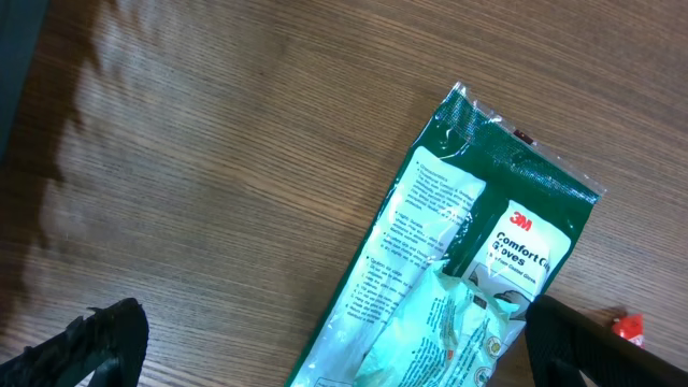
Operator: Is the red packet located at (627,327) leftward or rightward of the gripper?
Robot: right
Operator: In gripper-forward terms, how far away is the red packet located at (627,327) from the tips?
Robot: 11.9 centimeters
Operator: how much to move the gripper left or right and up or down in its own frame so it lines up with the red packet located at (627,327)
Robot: right by 21.3 centimeters and down by 13.2 centimeters
